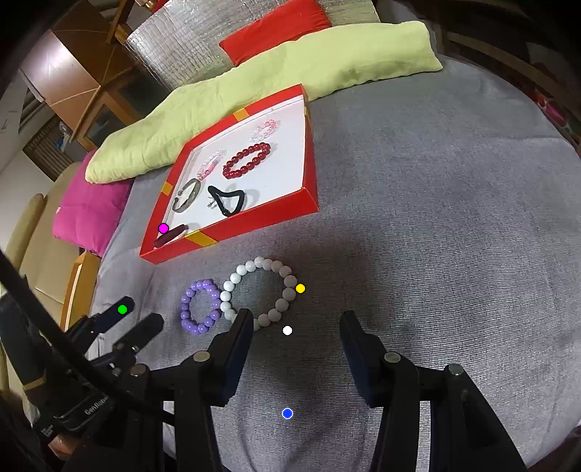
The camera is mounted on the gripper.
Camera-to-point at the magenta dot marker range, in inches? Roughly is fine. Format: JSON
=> {"result_in": 12}
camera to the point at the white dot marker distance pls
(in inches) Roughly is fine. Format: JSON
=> {"result_in": 6}
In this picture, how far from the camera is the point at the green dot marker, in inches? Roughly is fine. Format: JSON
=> {"result_in": 7}
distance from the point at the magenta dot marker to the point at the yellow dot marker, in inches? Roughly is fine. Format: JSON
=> {"result_in": 10}
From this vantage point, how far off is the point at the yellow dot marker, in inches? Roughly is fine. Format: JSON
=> {"result_in": 6}
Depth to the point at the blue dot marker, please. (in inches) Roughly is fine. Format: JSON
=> {"result_in": 5}
